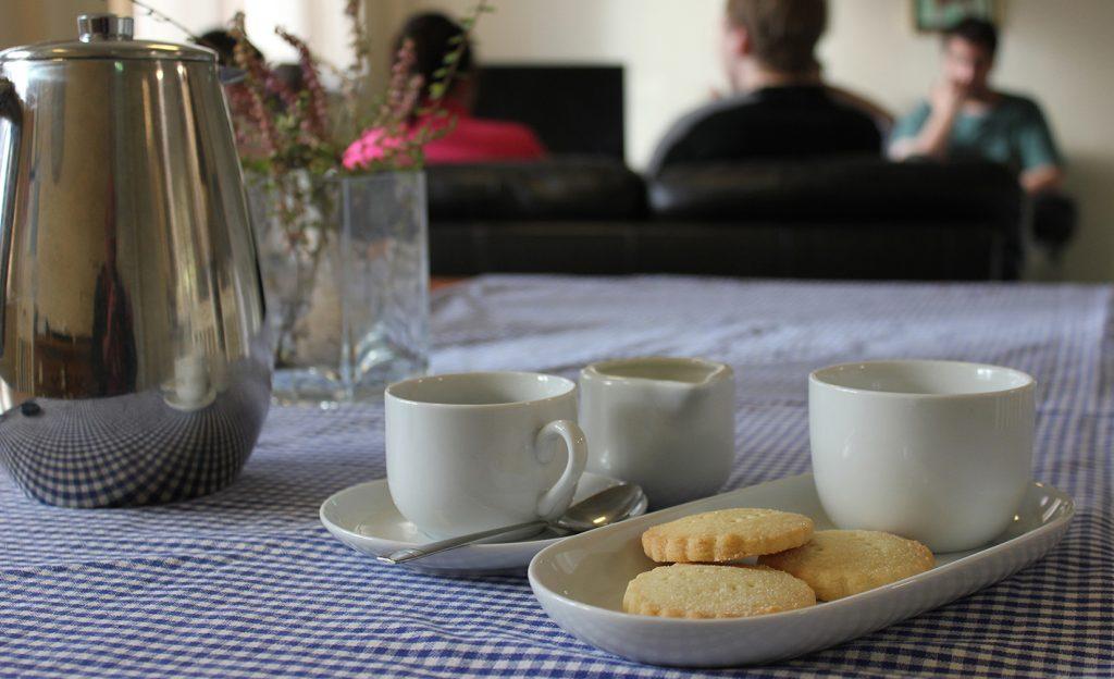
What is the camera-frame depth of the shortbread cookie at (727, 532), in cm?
45.1
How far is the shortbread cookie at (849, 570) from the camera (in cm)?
44.7
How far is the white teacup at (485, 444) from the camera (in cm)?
52.0
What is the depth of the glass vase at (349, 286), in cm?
87.6
